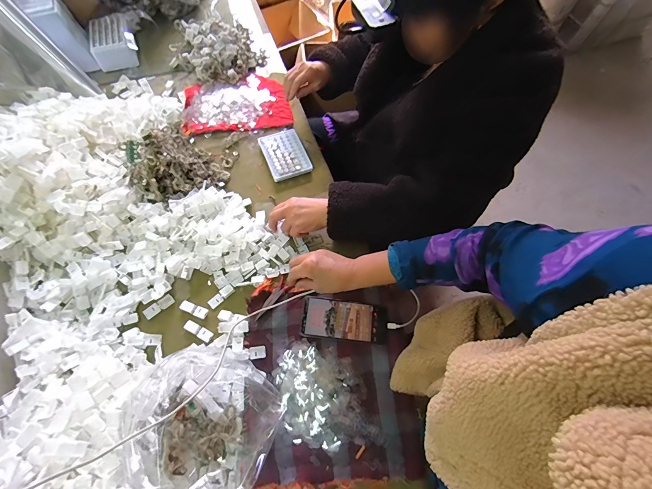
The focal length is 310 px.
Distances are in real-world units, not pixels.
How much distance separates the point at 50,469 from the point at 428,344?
0.553m

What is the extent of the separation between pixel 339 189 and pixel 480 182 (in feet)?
0.963

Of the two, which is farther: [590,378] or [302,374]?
[302,374]

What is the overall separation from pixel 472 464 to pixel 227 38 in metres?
1.029

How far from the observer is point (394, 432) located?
526mm

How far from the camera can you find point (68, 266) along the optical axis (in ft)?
1.943

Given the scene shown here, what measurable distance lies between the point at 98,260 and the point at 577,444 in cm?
72.3

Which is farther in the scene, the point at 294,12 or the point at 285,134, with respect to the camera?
the point at 294,12

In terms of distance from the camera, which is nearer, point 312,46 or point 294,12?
point 312,46

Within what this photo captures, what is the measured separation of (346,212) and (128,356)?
465 millimetres

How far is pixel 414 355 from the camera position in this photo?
490 millimetres

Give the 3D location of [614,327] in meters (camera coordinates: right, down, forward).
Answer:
(0.154, 0.044, 0.168)

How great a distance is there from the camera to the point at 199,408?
0.502 m

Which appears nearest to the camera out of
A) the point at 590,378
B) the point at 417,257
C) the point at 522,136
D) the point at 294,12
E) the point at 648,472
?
the point at 648,472

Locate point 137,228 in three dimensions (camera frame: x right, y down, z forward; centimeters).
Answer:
(-37.7, -3.2, 62.8)

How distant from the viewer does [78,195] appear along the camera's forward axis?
62.2 centimetres

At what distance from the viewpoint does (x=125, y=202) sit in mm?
646

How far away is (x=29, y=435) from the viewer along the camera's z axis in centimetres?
44.4

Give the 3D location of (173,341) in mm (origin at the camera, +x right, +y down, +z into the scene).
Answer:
(-278, 178, 576)

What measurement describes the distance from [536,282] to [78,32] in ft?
3.690

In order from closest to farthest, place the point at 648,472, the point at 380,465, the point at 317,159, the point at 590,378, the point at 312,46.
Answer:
the point at 648,472 < the point at 590,378 < the point at 380,465 < the point at 317,159 < the point at 312,46

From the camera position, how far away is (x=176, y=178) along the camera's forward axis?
0.663 m

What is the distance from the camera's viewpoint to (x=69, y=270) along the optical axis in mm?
590
